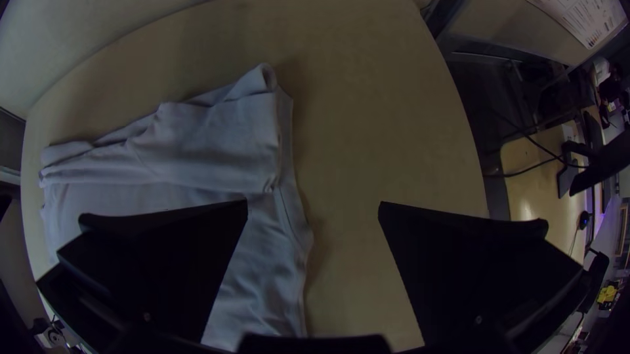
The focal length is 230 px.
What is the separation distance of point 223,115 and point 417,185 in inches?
9.90

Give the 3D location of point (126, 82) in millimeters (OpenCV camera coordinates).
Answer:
(-325, -116, 277)

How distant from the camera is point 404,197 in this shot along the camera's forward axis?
25.6cm

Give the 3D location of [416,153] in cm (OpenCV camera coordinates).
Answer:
(13.1, 0.4, 26.9)

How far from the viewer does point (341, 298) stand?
0.226 m

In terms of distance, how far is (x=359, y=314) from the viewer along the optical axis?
0.222 m

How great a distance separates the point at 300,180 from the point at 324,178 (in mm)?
27

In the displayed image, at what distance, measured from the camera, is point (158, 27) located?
0.993ft

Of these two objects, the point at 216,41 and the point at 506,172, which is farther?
the point at 506,172

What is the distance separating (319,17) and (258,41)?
10.4 cm

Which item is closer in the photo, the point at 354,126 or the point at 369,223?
the point at 369,223

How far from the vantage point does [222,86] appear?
0.278 metres

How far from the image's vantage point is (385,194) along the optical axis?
257 millimetres

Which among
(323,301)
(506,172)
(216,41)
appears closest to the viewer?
(323,301)

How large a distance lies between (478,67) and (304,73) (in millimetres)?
1731

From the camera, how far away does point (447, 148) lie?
0.892ft

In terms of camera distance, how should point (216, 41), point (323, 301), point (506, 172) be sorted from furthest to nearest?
point (506, 172) > point (216, 41) > point (323, 301)

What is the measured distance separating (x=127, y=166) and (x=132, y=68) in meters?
0.187

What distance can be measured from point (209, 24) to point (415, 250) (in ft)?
1.307

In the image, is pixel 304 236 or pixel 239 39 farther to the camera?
pixel 239 39

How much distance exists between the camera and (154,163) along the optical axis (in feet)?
0.753

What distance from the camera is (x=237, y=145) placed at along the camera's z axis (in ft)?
0.795

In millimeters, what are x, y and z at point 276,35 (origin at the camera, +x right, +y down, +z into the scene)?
(-55, -168, 299)
